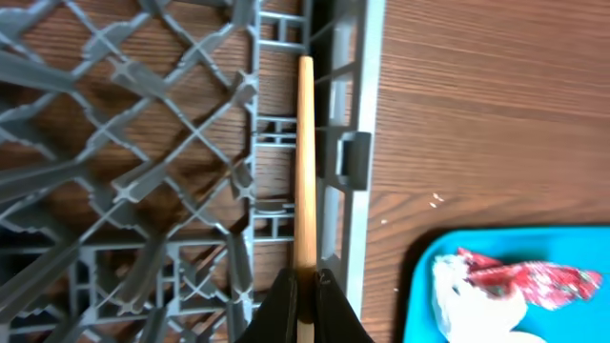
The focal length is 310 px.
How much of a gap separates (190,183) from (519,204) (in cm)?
32.9

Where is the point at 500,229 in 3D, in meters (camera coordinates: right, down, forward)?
(0.205, 0.060, 0.323)

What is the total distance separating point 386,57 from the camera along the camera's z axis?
0.265 m

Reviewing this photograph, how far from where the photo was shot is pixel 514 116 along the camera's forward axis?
1.016 feet

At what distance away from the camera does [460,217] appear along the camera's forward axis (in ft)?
1.006

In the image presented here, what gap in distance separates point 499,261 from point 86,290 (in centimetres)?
36.1

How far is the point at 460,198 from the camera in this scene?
30.4 centimetres

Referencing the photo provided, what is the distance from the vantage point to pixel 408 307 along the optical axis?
0.963ft

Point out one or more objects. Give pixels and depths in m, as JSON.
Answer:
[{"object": "dish rack", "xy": [344, 156], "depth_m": 0.174}, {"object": "chopstick", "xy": [305, 163], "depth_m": 0.110}]

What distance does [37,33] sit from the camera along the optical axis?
0.192 meters

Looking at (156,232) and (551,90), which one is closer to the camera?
(156,232)

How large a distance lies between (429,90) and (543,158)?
0.161 m

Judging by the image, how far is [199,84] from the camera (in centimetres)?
22.3

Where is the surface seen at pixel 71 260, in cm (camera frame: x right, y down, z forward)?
(-14.5, 5.5, 19.0)

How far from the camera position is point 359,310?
0.168m

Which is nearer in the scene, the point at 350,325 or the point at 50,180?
the point at 350,325

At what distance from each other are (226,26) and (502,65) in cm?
26.1
